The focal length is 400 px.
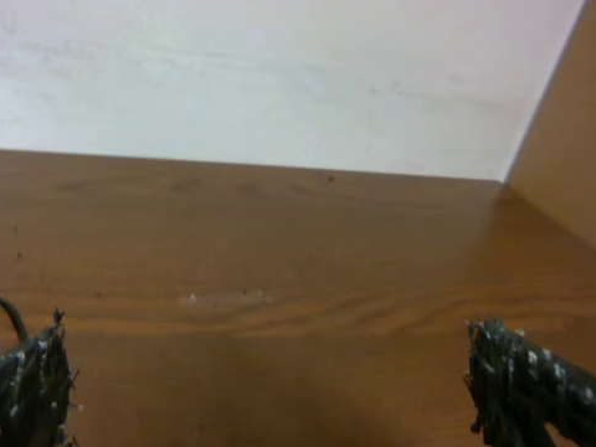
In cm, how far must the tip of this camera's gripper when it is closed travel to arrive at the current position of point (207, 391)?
20.3

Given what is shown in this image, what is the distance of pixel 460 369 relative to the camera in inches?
12.84

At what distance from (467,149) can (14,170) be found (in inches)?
26.64

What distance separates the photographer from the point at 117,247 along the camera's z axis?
39.5 cm

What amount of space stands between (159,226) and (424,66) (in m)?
0.434

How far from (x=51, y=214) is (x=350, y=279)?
1.102ft

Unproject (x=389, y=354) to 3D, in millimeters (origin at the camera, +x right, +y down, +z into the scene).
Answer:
(72, 104, 328)

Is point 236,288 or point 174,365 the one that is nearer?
point 174,365

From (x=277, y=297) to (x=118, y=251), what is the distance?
0.548 ft

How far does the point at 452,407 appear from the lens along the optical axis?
294 millimetres

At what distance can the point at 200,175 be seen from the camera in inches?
22.03

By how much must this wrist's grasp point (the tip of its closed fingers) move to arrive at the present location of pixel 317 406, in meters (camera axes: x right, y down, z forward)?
(0.021, 0.091, 0.183)

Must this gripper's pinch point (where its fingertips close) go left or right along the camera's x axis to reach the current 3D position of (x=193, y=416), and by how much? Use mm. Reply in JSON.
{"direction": "left", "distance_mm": 60}

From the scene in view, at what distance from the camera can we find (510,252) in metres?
0.496

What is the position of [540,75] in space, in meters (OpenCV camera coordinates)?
(0.366, -0.225, 0.639)

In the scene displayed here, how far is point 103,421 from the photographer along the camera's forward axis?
0.242 m

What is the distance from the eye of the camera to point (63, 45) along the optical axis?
47.7 centimetres

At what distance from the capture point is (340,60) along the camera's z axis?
1.845 ft

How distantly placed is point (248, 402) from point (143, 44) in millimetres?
449

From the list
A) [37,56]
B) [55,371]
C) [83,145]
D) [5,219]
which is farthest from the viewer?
[83,145]

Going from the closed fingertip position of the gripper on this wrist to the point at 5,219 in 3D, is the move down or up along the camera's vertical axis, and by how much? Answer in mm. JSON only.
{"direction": "up", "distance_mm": 39}

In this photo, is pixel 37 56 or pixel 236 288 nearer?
pixel 236 288

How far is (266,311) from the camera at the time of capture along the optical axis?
0.350 metres

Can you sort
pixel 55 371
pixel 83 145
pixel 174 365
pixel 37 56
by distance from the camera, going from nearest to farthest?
pixel 55 371 < pixel 174 365 < pixel 37 56 < pixel 83 145

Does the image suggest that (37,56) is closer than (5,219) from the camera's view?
No

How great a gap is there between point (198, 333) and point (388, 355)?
15.2 centimetres

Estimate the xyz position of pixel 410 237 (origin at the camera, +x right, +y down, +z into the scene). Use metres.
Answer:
(0.132, 0.017, 0.492)
